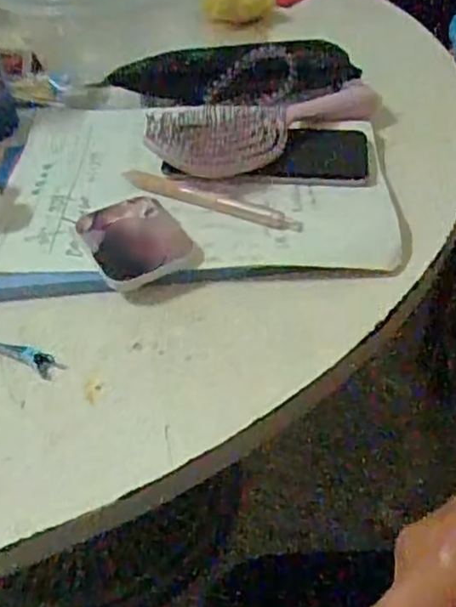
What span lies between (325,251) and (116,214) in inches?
5.80

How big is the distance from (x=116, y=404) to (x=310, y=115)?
0.982 ft

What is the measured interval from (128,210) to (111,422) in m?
0.16

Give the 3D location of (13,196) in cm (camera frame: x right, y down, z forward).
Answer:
(-16.1, -8.0, 50.1)

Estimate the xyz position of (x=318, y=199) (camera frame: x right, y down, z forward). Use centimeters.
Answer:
(6.7, -7.7, 48.2)

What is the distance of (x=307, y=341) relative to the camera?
402 millimetres

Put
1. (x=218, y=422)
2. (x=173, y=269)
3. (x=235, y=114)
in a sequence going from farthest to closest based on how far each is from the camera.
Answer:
(x=235, y=114)
(x=173, y=269)
(x=218, y=422)

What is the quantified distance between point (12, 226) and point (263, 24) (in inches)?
17.49

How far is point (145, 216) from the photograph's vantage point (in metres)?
0.46

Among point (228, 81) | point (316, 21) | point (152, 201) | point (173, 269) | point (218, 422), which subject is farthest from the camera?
point (316, 21)

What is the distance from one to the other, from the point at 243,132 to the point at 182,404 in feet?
0.77

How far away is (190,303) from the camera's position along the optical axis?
16.85 inches

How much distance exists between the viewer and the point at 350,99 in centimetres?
55.9

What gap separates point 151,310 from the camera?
1.394ft

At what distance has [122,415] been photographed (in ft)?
1.23

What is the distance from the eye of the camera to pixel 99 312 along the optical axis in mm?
422

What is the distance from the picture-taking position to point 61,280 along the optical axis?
1.444 ft

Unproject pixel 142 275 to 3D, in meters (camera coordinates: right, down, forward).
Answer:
(-0.055, -0.019, 0.429)

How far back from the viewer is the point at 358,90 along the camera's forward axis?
563 mm

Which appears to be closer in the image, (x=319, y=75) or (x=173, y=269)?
(x=173, y=269)

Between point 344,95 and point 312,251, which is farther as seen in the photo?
point 344,95

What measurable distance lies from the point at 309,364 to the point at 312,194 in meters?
0.15
